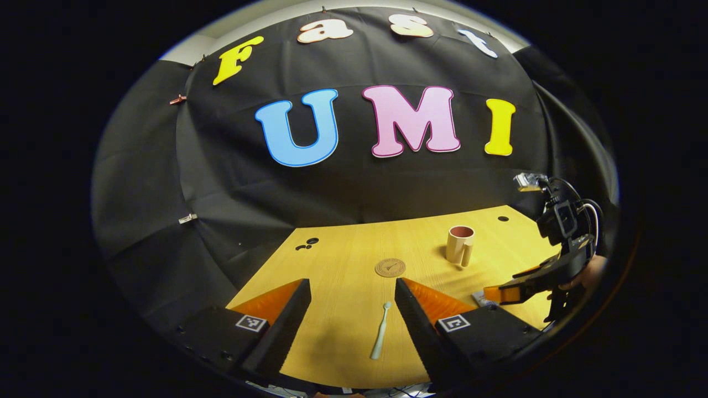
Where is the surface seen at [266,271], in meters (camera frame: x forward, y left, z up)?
(0.495, 0.288, -0.251)

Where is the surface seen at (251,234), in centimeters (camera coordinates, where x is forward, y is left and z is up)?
(72.2, 47.7, -16.0)

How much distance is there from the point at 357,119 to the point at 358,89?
14.1 cm

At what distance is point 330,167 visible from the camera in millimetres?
663

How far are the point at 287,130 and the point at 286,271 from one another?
0.569 m

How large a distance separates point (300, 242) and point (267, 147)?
0.458 m

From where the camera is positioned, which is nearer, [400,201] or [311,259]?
[311,259]

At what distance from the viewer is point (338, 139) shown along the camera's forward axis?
60.6cm

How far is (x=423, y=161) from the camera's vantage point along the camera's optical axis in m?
0.631

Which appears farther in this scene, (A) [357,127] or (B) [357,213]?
(B) [357,213]

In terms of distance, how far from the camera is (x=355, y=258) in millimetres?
549

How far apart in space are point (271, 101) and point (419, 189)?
0.731 meters

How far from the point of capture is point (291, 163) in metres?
0.641

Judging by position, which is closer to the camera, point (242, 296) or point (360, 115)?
point (242, 296)

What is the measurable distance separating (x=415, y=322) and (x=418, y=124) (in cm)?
66.3

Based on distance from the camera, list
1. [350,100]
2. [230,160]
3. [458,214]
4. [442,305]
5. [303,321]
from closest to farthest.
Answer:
[442,305] → [303,321] → [350,100] → [230,160] → [458,214]

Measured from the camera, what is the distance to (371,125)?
577 millimetres

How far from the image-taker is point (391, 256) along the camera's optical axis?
531mm

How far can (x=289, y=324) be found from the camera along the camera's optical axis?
83 mm

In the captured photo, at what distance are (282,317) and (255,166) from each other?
72.7 cm

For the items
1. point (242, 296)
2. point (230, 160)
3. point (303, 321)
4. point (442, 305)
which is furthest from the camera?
point (230, 160)

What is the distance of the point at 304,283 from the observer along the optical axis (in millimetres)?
138

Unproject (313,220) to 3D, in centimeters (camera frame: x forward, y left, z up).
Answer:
(78.2, 18.3, -8.7)
